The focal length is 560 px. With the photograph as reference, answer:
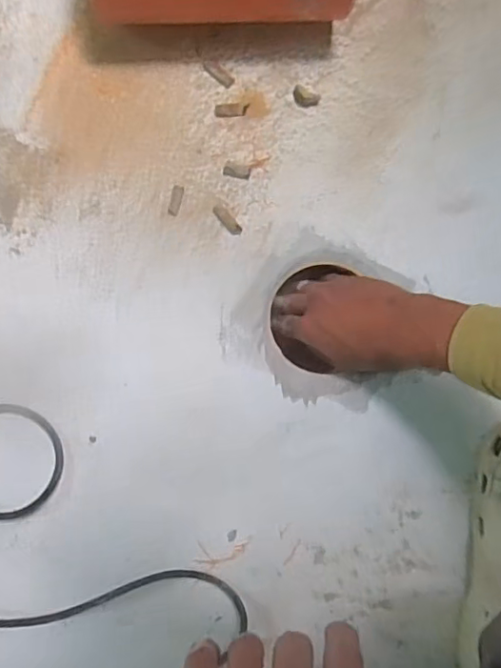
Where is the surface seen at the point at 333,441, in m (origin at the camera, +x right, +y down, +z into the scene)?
(0.077, 0.100, 0.522)

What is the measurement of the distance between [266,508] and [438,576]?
0.171 m

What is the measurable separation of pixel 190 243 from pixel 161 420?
0.164 metres

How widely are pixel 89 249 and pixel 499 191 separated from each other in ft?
1.259

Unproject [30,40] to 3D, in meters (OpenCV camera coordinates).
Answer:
(-0.200, -0.268, 0.517)

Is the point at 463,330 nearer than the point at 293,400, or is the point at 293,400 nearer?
the point at 463,330

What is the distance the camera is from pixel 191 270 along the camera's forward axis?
518mm

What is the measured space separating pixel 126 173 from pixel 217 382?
0.208m

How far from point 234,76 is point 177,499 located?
39.2 cm

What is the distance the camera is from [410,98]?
1.728 ft

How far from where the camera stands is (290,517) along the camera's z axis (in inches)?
20.44

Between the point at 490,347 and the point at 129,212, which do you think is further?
the point at 129,212

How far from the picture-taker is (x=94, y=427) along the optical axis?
509 millimetres

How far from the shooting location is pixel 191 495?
51.4 centimetres

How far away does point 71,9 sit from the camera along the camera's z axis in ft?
1.701

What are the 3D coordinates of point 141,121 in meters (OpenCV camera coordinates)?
(-0.100, -0.194, 0.518)

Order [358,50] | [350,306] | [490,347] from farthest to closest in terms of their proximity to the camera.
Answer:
[358,50] > [350,306] > [490,347]

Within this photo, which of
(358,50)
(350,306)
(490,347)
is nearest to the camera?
(490,347)

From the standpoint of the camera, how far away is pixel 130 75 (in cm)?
52.0

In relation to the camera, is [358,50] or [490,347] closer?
[490,347]

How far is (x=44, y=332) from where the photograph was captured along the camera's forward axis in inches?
20.10

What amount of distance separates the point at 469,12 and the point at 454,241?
8.34 inches

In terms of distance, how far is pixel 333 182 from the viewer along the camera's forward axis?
52.4 cm
